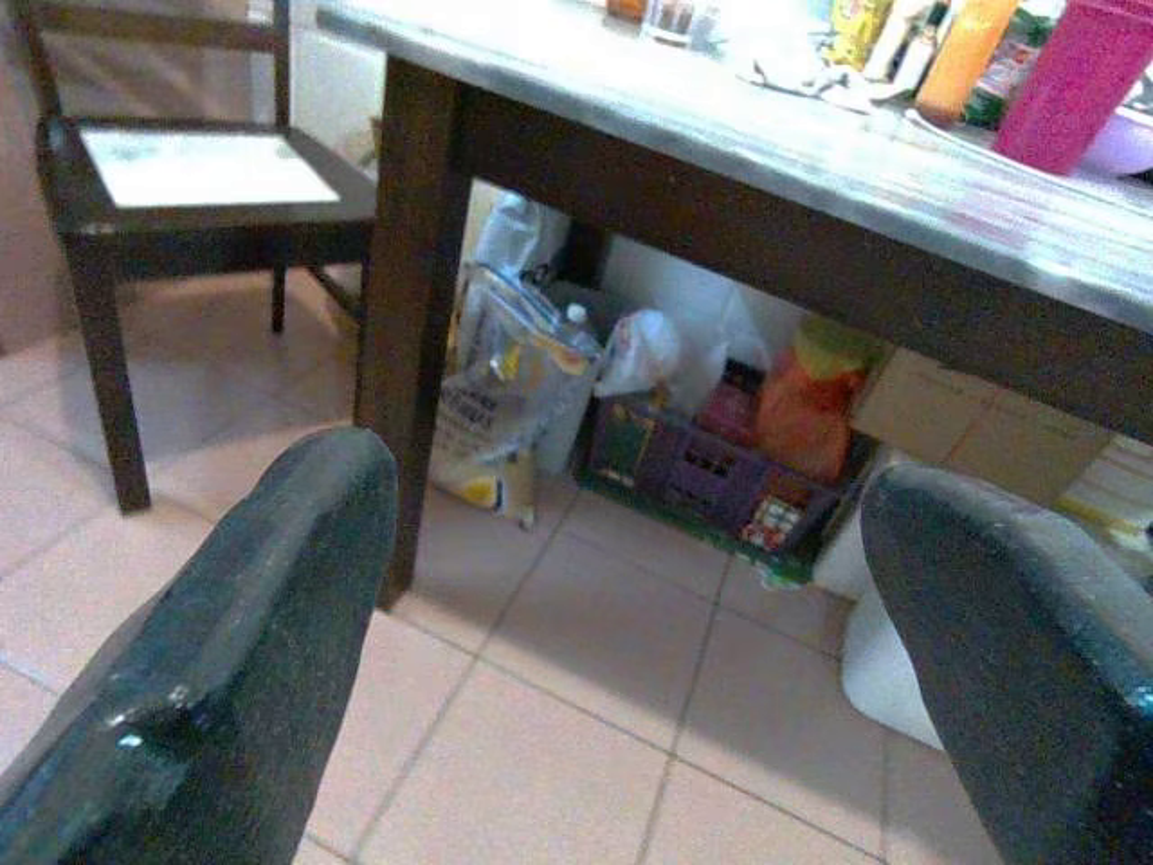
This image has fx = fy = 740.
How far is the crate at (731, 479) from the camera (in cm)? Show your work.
True span ≈ 39.7 cm
Opposite edges: (592, 453), (838, 500)
Apparent span = √((838 − 592)² + (500 − 453)²) = 250 px
Distance = focal length × true span / apparent span = 740 × 39.7 / 250 = 117.5 cm
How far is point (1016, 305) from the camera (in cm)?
48.8
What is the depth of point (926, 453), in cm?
103.9
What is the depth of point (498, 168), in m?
0.586
